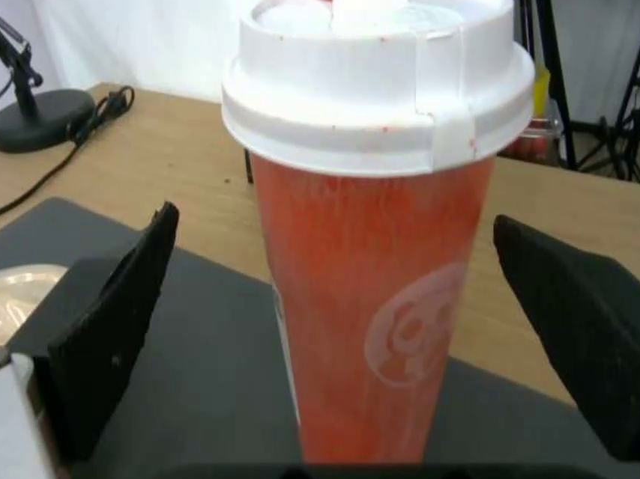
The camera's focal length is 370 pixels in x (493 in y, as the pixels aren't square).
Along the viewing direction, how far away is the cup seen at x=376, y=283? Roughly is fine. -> 96 mm
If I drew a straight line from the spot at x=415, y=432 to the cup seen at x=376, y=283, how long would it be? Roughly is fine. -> 70 mm
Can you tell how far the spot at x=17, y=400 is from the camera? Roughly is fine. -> 58 mm
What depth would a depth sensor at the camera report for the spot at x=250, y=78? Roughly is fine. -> 90 mm
